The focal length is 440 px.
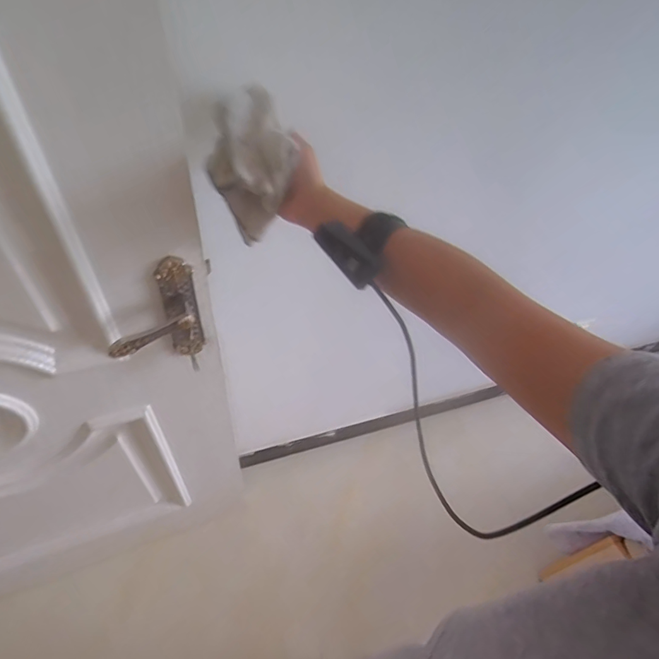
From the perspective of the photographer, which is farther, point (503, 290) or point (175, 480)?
point (175, 480)

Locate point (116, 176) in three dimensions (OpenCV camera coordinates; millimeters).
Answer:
(-237, -170, 486)

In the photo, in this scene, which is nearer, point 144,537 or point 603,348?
point 603,348

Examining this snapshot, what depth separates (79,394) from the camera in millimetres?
715

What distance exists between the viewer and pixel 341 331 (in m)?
1.499

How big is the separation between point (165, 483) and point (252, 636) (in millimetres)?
576

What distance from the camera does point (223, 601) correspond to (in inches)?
50.15

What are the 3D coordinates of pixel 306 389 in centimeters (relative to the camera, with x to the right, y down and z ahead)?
(-8.7, 22.9, 165.9)

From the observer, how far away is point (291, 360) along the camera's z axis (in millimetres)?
1625

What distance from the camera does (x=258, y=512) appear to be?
131.6 cm

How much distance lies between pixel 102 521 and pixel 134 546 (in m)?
0.164

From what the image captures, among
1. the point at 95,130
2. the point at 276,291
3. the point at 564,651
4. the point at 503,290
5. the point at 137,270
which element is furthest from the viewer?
the point at 276,291

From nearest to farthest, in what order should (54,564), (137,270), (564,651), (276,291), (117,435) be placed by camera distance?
1. (564,651)
2. (137,270)
3. (117,435)
4. (54,564)
5. (276,291)

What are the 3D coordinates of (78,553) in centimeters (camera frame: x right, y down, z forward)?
(-67.7, 60.3, 117.8)

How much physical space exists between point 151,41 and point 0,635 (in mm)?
1425

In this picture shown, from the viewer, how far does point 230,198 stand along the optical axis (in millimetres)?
563

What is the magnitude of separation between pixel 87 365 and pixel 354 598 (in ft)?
3.440

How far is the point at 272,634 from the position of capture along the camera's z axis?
4.058ft

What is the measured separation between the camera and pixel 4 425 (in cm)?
70.5

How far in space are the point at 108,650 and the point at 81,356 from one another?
100.6 cm

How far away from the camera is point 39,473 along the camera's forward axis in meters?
0.843

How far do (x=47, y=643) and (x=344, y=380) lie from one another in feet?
3.661
